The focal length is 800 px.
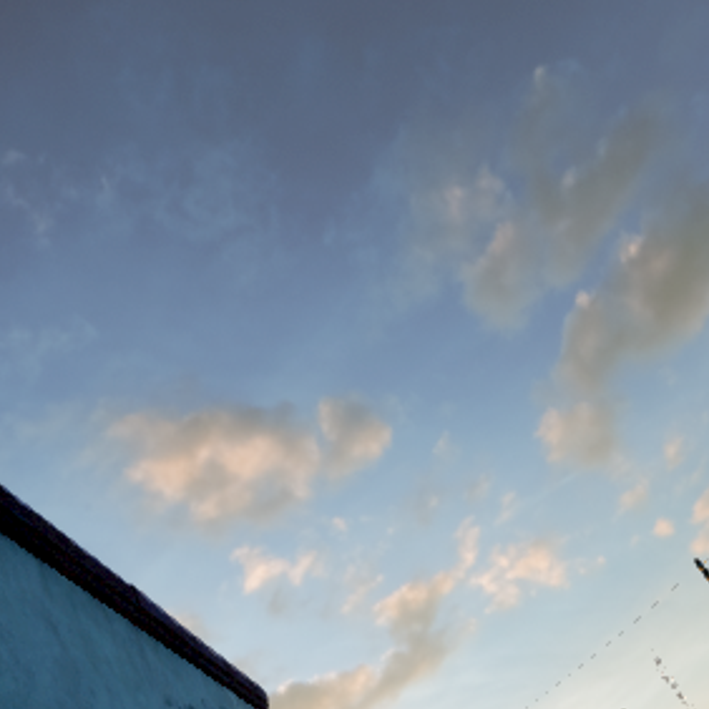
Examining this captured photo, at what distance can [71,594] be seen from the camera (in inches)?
200

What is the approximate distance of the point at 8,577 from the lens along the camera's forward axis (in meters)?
4.40

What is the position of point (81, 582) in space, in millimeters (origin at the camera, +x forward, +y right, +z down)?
(5257, -1645, 1471)

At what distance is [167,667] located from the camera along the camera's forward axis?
238 inches

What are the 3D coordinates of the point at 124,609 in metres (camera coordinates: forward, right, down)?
(5.69, -1.52, 1.80)

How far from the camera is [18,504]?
15.9 feet

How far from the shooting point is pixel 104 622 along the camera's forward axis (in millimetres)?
5343

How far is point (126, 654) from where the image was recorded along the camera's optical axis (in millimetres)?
5395

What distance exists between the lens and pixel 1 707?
3579 millimetres

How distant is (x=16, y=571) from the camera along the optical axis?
4.52 meters

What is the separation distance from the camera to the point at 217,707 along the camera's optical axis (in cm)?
673

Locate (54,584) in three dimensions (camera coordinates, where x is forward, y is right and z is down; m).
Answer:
(4.92, -1.69, 1.38)
